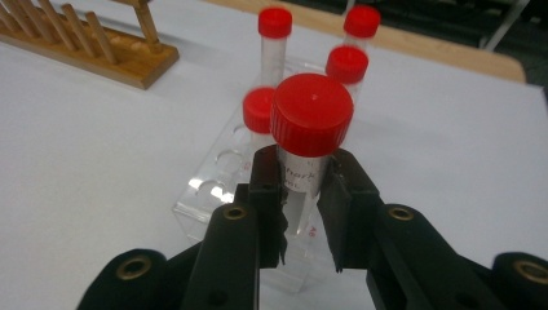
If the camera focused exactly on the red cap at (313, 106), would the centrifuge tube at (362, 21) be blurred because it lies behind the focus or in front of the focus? behind the focus
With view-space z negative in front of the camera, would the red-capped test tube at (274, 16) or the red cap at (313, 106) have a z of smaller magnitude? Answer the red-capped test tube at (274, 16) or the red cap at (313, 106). the red cap
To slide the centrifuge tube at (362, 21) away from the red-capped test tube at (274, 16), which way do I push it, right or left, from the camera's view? right
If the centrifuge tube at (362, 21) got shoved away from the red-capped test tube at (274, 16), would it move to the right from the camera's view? yes
